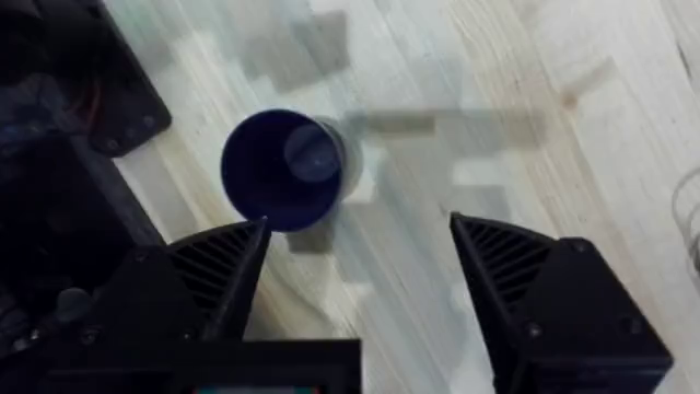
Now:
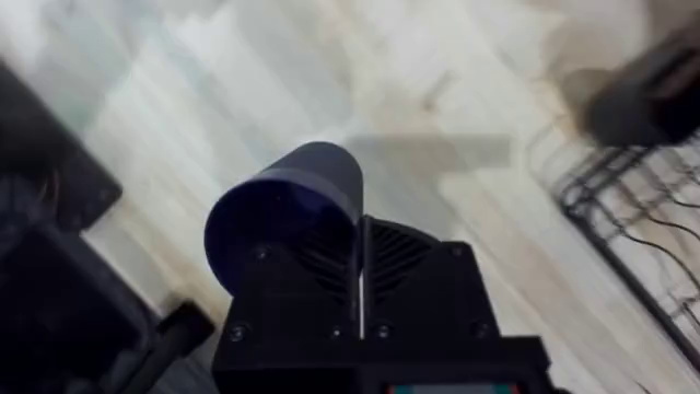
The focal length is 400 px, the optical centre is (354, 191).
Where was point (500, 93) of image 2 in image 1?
[664, 106]
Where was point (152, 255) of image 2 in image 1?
[190, 203]
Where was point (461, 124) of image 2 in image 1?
[602, 133]
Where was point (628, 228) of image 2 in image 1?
out of view
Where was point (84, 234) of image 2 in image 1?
[117, 163]
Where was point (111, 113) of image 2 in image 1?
[176, 22]
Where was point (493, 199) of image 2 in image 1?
[612, 233]
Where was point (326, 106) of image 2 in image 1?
[441, 73]
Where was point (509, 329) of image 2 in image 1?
hidden
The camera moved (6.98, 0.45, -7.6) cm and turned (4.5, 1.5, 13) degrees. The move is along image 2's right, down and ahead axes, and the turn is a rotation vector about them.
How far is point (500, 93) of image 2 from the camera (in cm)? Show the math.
Same point in image 1: (664, 106)
Lens distortion: small
Without the rotation = (664, 106) rotated by (-4.5, -1.5, -13) degrees = (619, 76)
Shift in x = 619 - 500 = 119 px
Pixels from centre = 619 - 354 = 265 px
Depth = (focal length * move right - pixels from centre * move ahead) / shift = (400 * 6.98 - 265 * (-7.6)) / 119 = (2792 - (-2014)) / 119 = 4806 / 119 = 40.4 cm
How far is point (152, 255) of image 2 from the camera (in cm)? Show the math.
Same point in image 1: (190, 203)
Lens distortion: small
Without the rotation = (190, 203) rotated by (-4.5, -1.5, -13) degrees = (187, 273)
Shift in x = 187 - 152 = 35 px
Pixels from centre = 187 - 354 = -167 px
Depth = (focal length * move right - pixels from centre * move ahead) / shift = (400 * 6.98 - (-167) * (-7.6)) / 35 = (2792 - 1269.2) / 35 = 1522.8 / 35 = 43.5 cm
